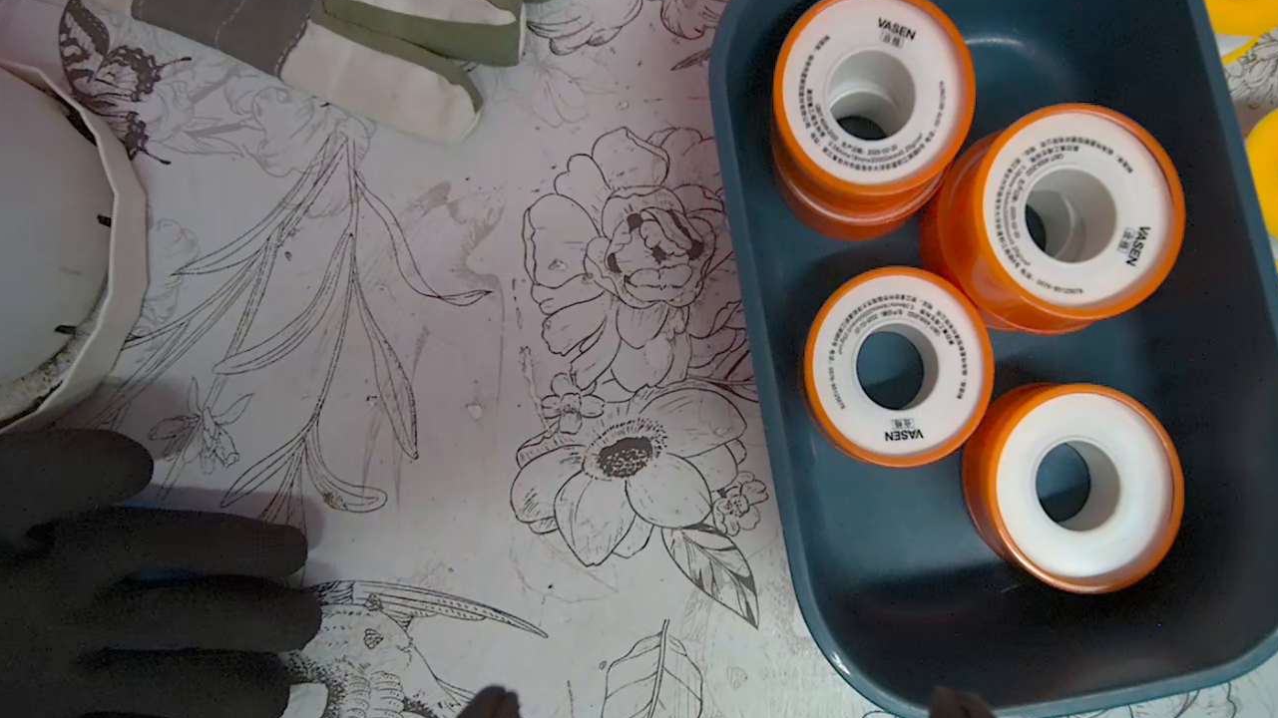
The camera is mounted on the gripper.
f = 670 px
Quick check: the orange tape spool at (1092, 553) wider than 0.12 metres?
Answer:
Nope
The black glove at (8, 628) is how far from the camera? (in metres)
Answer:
0.250
